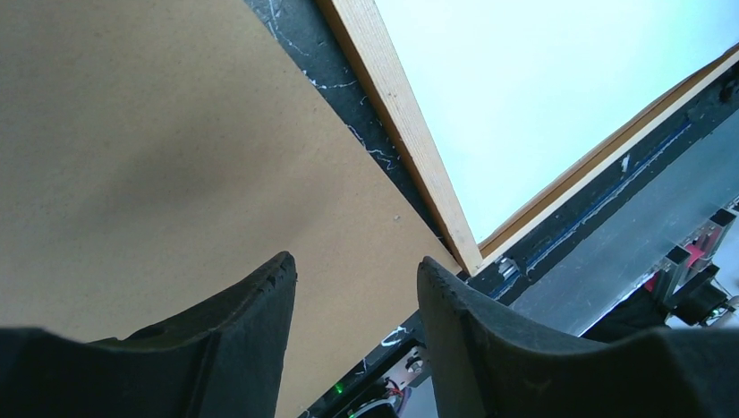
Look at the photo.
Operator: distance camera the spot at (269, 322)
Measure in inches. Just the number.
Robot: 4.1
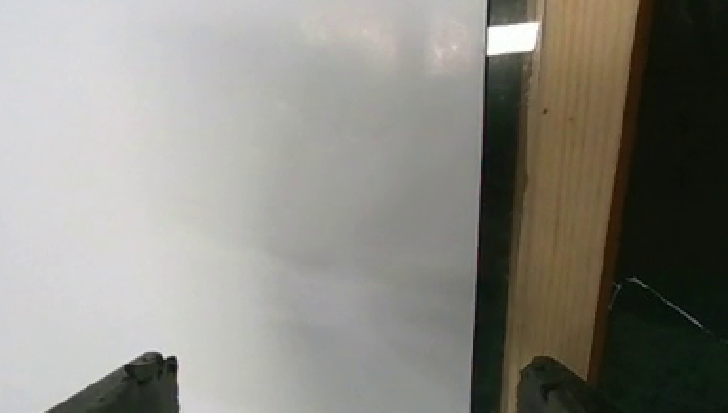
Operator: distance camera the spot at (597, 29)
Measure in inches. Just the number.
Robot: 4.8
